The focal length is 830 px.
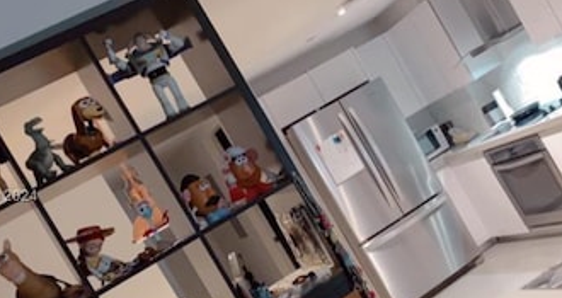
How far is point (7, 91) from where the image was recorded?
289 cm

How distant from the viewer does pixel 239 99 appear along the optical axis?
3006 mm

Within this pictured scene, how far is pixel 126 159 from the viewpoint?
9.62ft

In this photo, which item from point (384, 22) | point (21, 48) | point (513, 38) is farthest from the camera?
point (384, 22)

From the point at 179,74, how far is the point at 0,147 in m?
1.20

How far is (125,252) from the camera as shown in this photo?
10.7 feet

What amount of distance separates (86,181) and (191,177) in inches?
15.7

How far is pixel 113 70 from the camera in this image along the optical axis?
10.1ft

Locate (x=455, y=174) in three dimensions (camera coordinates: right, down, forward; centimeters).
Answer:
(148, 21, 692)

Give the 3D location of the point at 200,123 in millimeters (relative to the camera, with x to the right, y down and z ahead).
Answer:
(-294, -92, 3087)

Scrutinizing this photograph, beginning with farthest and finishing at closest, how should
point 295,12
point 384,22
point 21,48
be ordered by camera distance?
point 384,22
point 295,12
point 21,48

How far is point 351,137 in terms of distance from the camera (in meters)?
6.46

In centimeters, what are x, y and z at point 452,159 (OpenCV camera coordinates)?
(144, 8, 685)

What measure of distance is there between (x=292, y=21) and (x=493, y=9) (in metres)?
1.87

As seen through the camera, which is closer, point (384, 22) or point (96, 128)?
point (96, 128)

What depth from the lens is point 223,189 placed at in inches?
122

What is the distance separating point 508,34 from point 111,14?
384 cm

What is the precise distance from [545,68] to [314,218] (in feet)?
12.2

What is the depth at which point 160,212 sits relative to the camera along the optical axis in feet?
9.56

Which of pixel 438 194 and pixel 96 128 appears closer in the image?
pixel 96 128

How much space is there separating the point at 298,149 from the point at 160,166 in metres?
3.72

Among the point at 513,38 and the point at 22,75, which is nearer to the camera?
the point at 22,75

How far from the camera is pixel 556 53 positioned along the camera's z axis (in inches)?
233
